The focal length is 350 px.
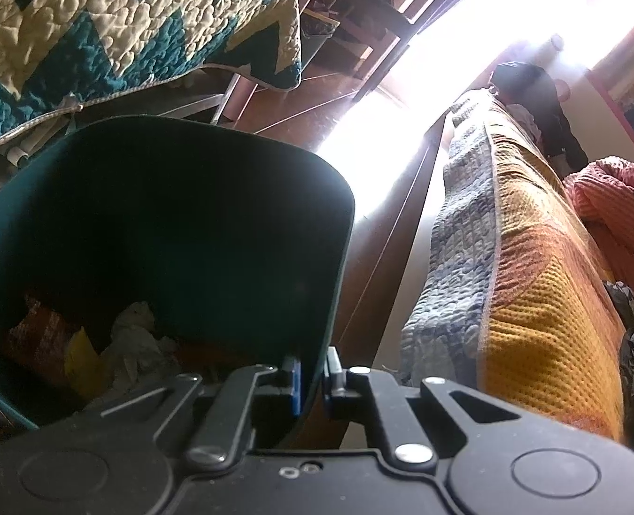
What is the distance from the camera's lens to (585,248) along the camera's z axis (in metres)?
0.382

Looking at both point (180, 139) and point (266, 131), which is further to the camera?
point (266, 131)

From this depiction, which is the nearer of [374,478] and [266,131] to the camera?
[374,478]

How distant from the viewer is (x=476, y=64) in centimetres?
136.1

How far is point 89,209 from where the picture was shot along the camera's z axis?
0.225 metres

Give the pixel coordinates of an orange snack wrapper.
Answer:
(40, 337)

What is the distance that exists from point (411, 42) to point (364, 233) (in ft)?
3.053

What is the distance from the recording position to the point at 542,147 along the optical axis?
1041mm

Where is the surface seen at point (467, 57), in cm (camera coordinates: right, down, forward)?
(72.2, -97.1, 138.1)

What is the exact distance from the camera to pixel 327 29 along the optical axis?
2.935 ft

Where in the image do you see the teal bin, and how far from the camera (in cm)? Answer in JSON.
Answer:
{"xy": [146, 235], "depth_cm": 25.5}

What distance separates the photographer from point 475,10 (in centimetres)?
123.4

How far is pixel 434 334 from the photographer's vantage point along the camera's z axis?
0.258 meters

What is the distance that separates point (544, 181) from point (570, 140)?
3.222ft

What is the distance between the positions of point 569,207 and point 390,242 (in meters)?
0.439

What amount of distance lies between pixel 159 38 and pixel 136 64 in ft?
0.139

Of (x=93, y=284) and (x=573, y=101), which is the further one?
(x=573, y=101)

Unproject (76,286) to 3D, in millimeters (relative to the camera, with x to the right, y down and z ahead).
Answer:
(-188, 20, 227)

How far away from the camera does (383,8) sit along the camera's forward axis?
1.105 metres

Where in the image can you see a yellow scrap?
[81,366]
